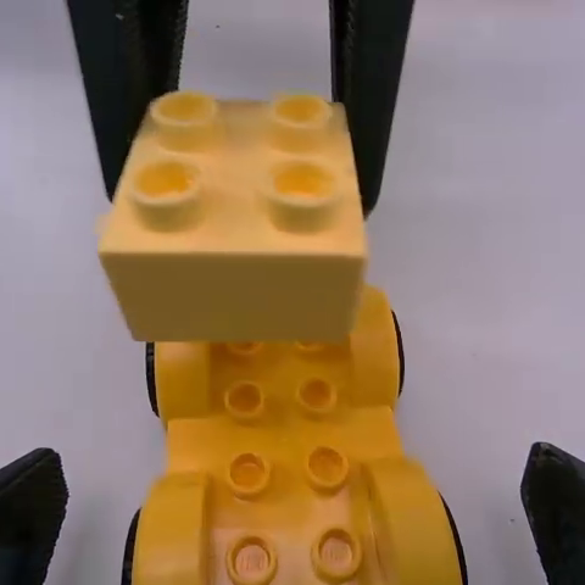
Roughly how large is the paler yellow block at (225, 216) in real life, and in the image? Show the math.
Physical span ≈ 3.2 cm
Opposite edges: (109, 216), (361, 216)
Apparent span = 361 - 109 = 252 px
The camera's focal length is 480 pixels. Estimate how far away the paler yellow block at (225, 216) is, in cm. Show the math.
Distance = focal length · physical span / apparent span = 480 · 3.2 / 252 = 6.1 cm
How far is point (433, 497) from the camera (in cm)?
8.6
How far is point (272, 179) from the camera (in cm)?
6.2
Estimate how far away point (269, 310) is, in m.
0.07
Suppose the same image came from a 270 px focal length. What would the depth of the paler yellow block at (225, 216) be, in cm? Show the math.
Distance = focal length · physical span / apparent span = 270 · 3.2 / 252 = 3.4 cm
